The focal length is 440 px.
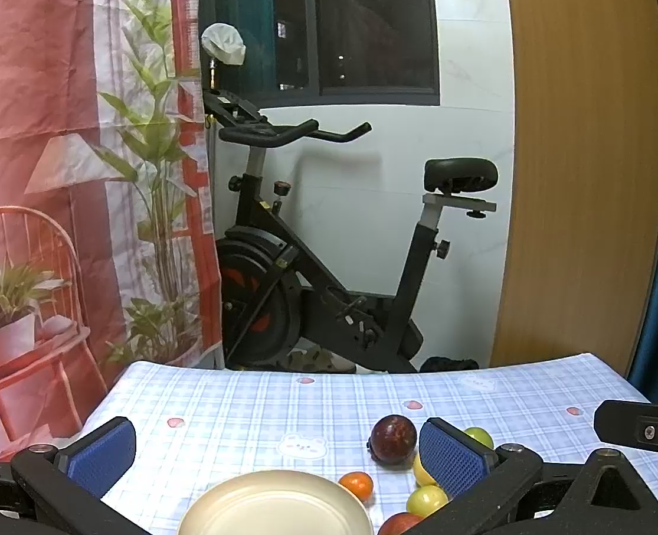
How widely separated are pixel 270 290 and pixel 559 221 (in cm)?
93.2

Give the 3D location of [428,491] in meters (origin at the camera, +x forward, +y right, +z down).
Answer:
(0.410, 0.110, 0.229)

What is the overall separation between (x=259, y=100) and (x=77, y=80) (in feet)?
3.018

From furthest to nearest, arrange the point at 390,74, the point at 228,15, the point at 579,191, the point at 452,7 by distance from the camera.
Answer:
the point at 228,15, the point at 390,74, the point at 452,7, the point at 579,191

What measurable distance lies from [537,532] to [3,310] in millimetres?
985

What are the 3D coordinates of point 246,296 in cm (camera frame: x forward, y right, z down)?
(147.5, -27.7, 9.8)

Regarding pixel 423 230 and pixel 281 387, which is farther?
pixel 423 230

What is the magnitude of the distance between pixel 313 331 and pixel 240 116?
0.763m

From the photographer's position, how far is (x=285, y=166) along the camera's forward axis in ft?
5.382

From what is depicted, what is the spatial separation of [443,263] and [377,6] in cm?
98.9

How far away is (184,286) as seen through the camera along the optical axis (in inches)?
49.49

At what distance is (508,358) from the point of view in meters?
0.862

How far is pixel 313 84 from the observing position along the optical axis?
163.1 centimetres

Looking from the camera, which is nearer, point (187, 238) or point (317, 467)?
point (317, 467)

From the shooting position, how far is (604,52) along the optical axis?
2.052 feet

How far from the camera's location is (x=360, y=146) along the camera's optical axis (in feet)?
4.922

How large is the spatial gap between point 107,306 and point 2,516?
3.568 ft

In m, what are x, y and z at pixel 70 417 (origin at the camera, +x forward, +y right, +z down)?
(0.916, -0.641, 0.364)

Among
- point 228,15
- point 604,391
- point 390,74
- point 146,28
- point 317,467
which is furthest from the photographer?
point 228,15

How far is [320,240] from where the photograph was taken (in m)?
1.664

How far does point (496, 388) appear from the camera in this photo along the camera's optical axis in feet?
2.202

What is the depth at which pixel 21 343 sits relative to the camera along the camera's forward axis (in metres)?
0.785

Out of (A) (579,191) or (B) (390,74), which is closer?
(A) (579,191)
